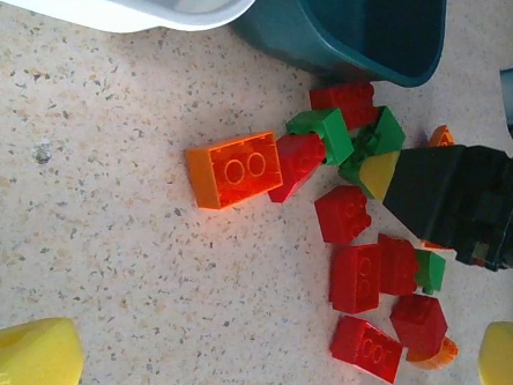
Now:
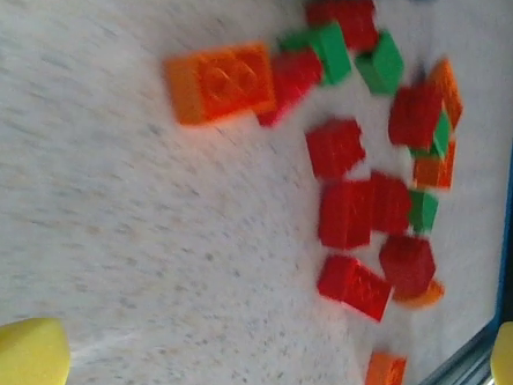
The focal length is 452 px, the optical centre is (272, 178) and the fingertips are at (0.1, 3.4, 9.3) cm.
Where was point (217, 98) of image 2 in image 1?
[231, 182]
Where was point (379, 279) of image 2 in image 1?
[390, 339]
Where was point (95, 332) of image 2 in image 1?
out of view
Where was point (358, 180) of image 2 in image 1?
[366, 244]
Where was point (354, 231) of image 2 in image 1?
[362, 294]
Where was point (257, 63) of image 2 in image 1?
[265, 149]
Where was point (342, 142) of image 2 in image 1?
[348, 210]
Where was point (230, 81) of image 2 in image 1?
[242, 166]
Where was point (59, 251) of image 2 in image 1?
[94, 323]
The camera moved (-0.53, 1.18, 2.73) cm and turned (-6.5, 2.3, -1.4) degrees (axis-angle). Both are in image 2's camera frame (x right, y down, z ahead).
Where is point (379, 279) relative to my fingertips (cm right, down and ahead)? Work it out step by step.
Match in image 1: (390, 339)
Lens distortion: small
With the camera's turn undone = (390, 339) rotated by (6.5, -2.3, 1.4) degrees = (364, 284)
Shift in x = 364 - 379 = -15 px
Pixels from centre = 364 - 272 = 92 px
Depth = (focal length * move right - pixels from centre * move ahead) / shift = (452 * (-0.53) - 92 * 2.73) / (-15) = (-239.56 - 251.16) / (-15) = -490.72 / (-15) = 32.7 cm
Right of the camera = (x - centre x) * depth / focal length = (379 - 272) * 32.7 / 452 = 7.7 cm
Down from the camera = (y - centre y) * depth / focal length = (279 - 178) * 32.7 / 452 = 7.3 cm
Offset = (right, down, depth) - fingertips = (7.7, 7.3, 32.7) - (0.1, 3.4, 9.3) = (7.6, 3.9, 23.4) cm
Between the fingers? no
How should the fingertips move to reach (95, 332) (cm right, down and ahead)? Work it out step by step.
Match in image 1: out of view, so can't triangulate
Estimated depth ≈ 19.5 cm
Right of the camera = (x - centre x) * depth / focal length = (95 - 272) * 19.5 / 452 = -7.6 cm
Down from the camera = (y - centre y) * depth / focal length = (332 - 178) * 19.5 / 452 = 6.6 cm
Offset = (right, down, depth) - fingertips = (-7.6, 6.6, 19.5) - (0.1, 3.4, 9.3) = (-7.7, 3.2, 10.2) cm
Between the fingers? no
